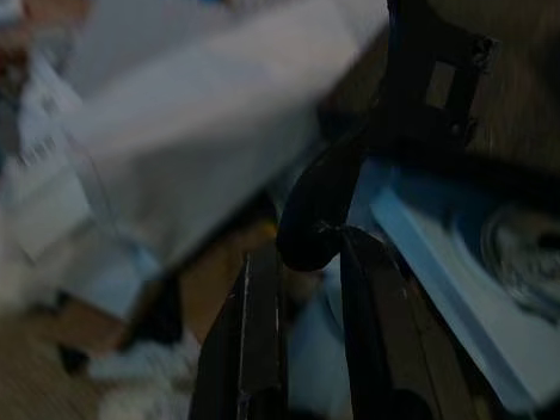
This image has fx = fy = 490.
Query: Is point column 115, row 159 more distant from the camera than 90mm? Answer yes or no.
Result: Yes
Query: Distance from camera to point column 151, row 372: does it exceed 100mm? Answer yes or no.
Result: Yes
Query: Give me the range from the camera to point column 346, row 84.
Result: Roughly 183mm
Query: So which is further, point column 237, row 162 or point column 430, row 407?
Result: Point column 237, row 162
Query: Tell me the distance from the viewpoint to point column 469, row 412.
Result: Roughly 67mm
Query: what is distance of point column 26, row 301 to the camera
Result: Roughly 237mm
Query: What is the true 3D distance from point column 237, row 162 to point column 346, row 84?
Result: Roughly 52mm
